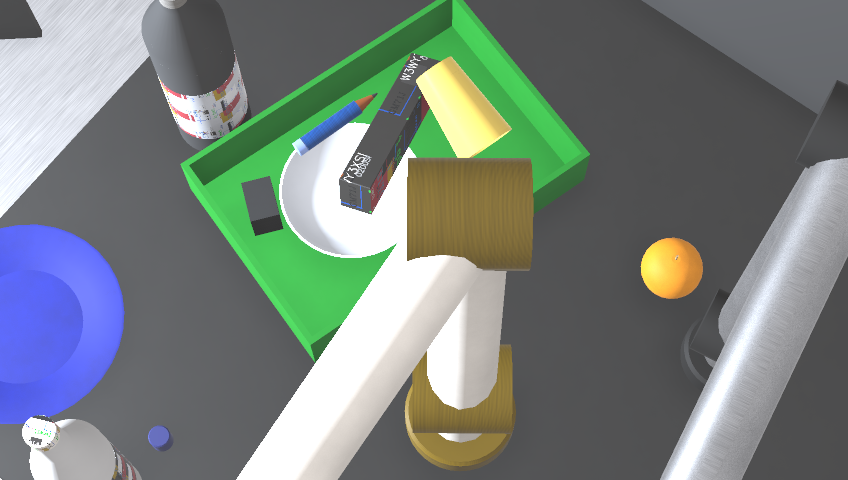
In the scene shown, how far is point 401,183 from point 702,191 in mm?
351

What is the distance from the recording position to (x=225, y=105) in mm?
1648

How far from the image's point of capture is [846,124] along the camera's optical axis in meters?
1.13

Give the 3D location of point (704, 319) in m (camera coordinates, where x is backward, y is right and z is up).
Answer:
(-1.542, 0.292, -0.083)

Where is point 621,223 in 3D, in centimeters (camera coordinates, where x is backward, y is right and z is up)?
(-171.1, 22.9, 1.9)

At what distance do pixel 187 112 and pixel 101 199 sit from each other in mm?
169

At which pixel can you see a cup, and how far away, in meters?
(461, 109), 1.639 meters

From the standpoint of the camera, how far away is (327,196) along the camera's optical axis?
1.72 meters

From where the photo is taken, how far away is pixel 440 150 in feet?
5.71

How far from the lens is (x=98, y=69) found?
2.52 m

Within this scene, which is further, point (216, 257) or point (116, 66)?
point (116, 66)

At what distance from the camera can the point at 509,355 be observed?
1486 millimetres

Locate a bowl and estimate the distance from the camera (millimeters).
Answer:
[324,209], 1713 millimeters

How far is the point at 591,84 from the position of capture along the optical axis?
1773mm

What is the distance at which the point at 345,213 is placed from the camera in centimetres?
171.1

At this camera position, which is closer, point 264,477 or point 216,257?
point 264,477

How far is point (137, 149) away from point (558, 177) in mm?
499

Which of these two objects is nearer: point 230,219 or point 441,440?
point 441,440

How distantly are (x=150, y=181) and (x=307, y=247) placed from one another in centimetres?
20.5
